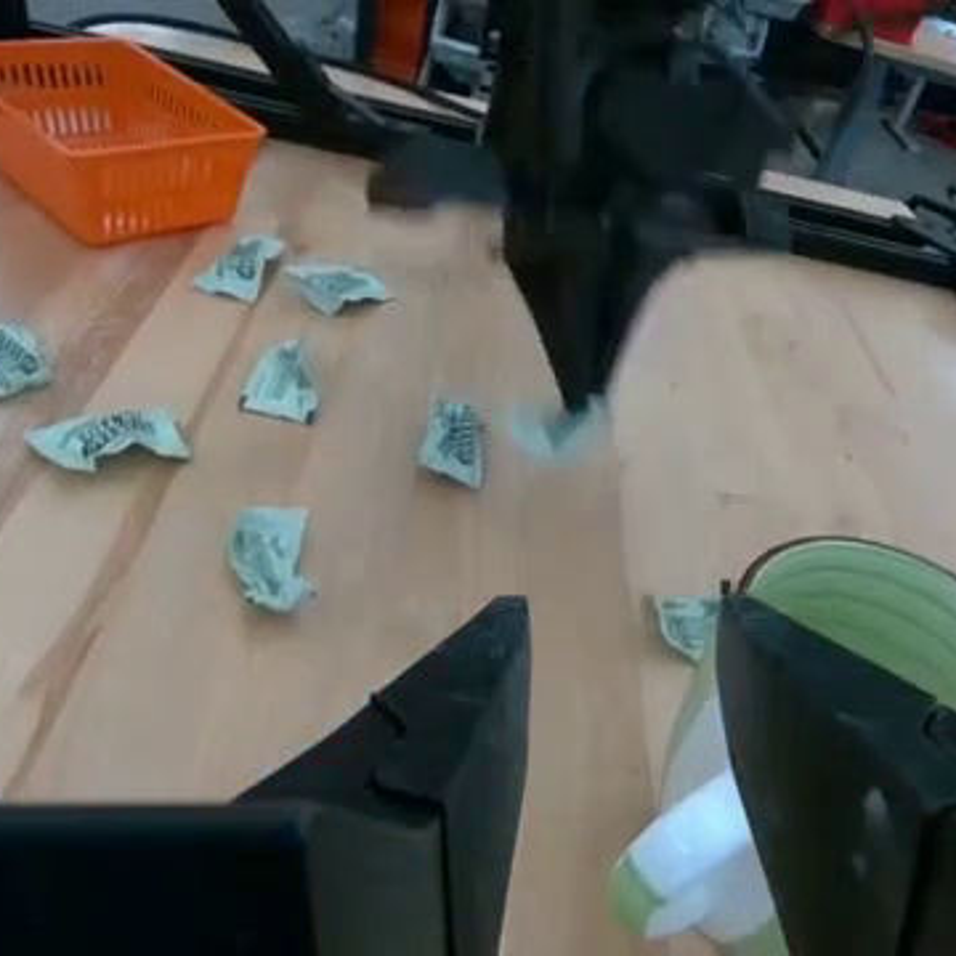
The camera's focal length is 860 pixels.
**Which horizontal and vertical shift centers the end effector on the basket at (x=142, y=155)? Measure in centimetres. Format: JSON Positive means right and up.**
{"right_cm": -21.2, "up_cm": 6.1}

**Measure the gap from the fingertips to the cup at (x=867, y=596). Measure in centimetres. Format: JSON**
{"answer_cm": 15.7}

**How much reach is still needed along the approach axis to get level with the basket at (x=142, y=155)? Measure in centimetres. Format: JSON**
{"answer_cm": 36.4}

